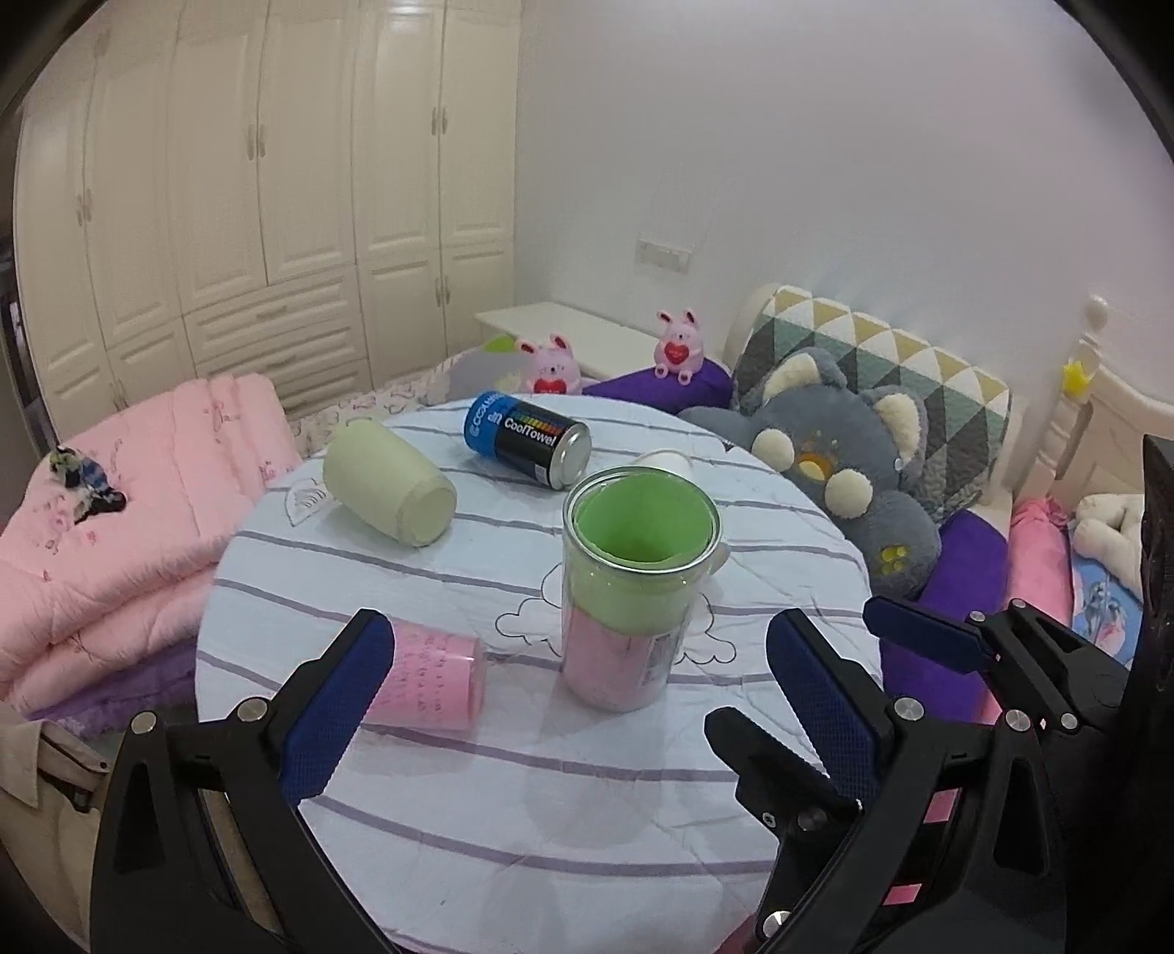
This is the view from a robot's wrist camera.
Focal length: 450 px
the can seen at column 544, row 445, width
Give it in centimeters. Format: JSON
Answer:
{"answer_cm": 6.0}
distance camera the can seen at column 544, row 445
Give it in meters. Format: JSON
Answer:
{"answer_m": 0.386}
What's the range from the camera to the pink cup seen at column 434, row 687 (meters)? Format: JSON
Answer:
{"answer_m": 0.201}
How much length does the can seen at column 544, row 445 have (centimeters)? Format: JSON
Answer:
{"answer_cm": 12.3}
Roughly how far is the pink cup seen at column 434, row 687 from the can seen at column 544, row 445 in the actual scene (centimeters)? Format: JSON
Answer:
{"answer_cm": 23.2}
